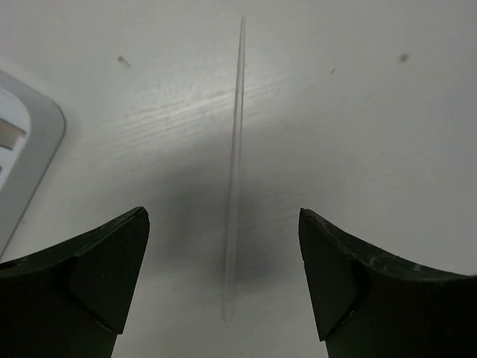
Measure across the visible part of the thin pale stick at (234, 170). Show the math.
Real size ≈ 23.8 cm
Endpoints: (227, 321), (242, 18)
Size in the image = √((242 - 227)² + (321 - 18)²) = 303 px
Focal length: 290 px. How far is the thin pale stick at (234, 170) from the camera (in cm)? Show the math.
Depth = focal length · real size / size in the image = 290 · 23.8 / 303 = 22.8 cm
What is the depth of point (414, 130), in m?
0.231
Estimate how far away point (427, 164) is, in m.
0.237
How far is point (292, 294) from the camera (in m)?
0.247
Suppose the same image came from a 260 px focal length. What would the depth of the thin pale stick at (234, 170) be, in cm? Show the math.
Depth = focal length · real size / size in the image = 260 · 23.8 / 303 = 20.4 cm
